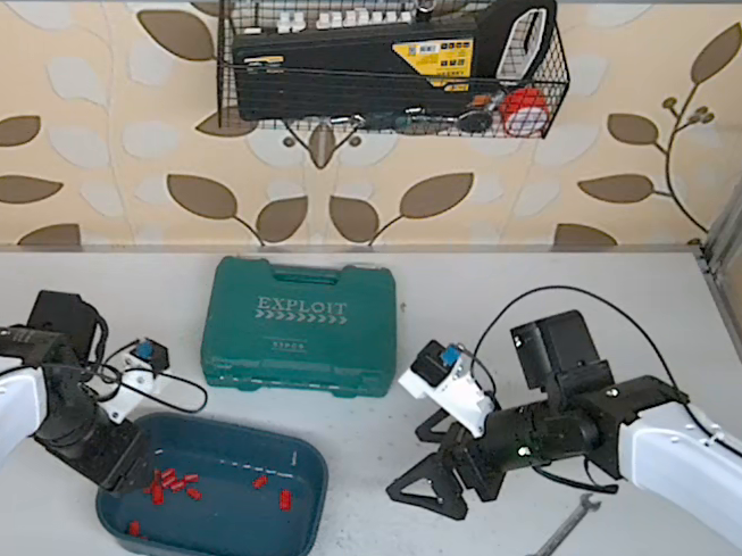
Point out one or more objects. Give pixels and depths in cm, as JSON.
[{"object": "red white tape roll", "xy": [525, 108], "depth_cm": 88.0}]
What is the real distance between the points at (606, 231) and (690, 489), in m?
0.744
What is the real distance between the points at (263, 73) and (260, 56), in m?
0.019
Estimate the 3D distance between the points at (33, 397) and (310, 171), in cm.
64.0
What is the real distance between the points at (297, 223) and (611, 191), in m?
0.450
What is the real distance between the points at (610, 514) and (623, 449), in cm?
37.4
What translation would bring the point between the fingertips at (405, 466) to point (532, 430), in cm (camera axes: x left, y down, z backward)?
-9.6, -5.0, 11.0
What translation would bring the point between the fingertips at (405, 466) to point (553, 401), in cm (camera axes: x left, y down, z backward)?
-10.1, -7.9, 15.0
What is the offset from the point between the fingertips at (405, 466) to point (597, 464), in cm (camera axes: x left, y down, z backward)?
-12.2, -3.2, 19.1
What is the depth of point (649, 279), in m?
1.195
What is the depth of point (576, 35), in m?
0.993
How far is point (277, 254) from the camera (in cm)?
125.7
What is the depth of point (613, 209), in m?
1.196
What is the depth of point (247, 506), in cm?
97.5
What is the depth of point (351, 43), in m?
0.835
